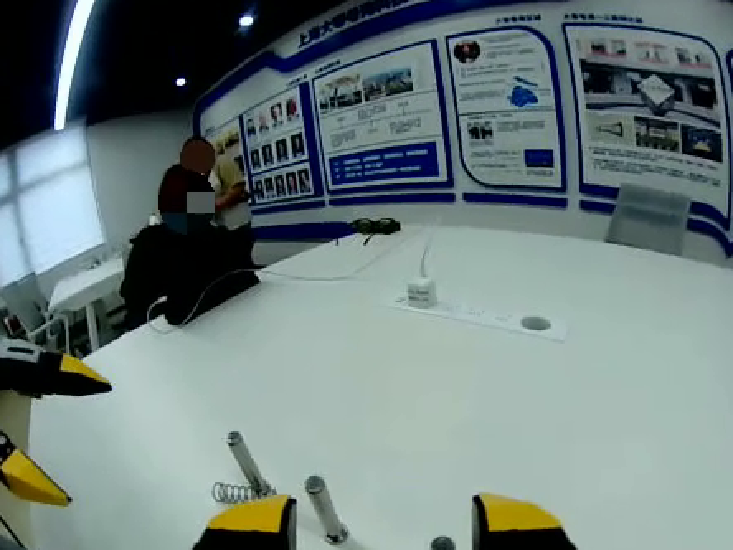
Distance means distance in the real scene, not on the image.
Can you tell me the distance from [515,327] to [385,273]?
328 millimetres

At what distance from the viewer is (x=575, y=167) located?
169.0 cm

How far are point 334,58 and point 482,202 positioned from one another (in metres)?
1.702

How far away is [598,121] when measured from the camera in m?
1.497

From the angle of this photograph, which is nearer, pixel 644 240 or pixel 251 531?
pixel 251 531

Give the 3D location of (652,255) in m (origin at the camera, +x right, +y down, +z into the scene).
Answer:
(0.723, -0.089, 0.666)

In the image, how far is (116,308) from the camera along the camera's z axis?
10.190 feet

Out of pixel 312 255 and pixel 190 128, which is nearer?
pixel 312 255

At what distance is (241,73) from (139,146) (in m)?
1.774

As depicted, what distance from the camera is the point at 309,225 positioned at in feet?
10.945

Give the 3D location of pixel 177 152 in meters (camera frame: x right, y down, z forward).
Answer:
(-2.620, -1.812, 4.147)

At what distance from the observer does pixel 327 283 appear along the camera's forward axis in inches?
27.09

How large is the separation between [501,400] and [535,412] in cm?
3.5

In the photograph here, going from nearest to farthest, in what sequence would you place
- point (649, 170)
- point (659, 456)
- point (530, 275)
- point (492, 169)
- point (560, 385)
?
point (659, 456)
point (560, 385)
point (530, 275)
point (649, 170)
point (492, 169)

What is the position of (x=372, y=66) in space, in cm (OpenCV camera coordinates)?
(2.0, -159.4, 229.6)

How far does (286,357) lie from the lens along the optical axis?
1.375 ft

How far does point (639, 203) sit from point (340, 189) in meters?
2.260

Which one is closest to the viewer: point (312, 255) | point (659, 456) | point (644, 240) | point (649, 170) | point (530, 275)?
point (659, 456)

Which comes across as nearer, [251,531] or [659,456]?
[251,531]

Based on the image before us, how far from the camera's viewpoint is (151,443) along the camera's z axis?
279 millimetres

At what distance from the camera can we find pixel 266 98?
10.184ft

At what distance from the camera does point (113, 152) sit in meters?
3.468
